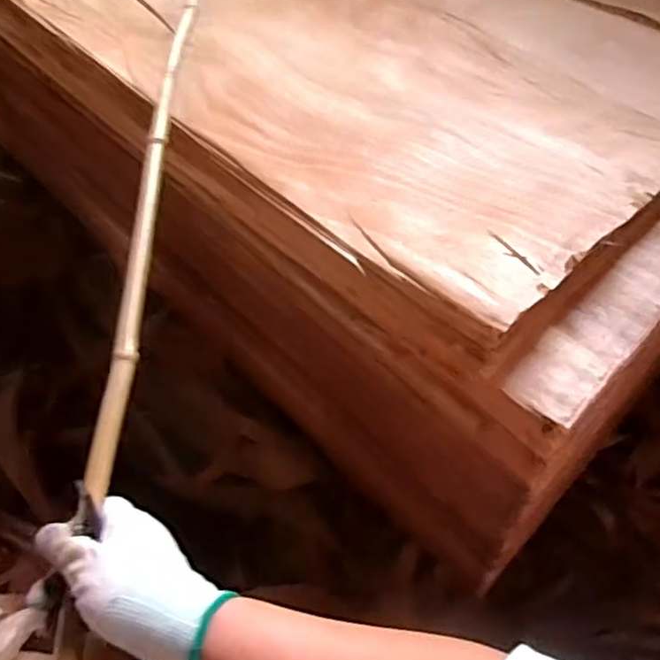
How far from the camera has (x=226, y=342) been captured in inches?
57.09

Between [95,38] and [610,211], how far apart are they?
0.91 m

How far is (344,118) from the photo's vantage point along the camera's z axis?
0.91 m

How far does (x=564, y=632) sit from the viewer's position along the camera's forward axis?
3.845 ft

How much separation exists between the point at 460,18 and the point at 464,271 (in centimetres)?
69.9

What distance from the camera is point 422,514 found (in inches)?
46.58

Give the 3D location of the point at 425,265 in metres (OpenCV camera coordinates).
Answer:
(0.114, -0.076, 0.683)

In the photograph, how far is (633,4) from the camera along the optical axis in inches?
43.77

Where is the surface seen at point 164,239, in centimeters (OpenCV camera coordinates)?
(-33.3, -20.0, 133.8)

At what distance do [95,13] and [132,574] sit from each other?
1.10 m

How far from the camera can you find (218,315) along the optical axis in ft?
4.51

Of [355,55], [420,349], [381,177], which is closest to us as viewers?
[420,349]

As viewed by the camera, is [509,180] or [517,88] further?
[517,88]

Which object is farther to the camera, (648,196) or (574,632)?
(574,632)

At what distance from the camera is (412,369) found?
2.585 feet

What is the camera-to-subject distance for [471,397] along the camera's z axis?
2.338 feet

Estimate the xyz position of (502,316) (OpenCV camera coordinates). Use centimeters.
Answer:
(18.4, -1.8, 62.3)

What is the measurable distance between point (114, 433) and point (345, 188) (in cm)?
44.6

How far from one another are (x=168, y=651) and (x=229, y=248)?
2.589 ft

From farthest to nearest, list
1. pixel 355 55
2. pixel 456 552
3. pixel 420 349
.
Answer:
pixel 456 552 → pixel 355 55 → pixel 420 349

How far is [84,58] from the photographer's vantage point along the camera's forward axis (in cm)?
109.0

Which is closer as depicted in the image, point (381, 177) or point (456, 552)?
point (381, 177)

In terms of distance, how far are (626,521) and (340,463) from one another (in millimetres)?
666
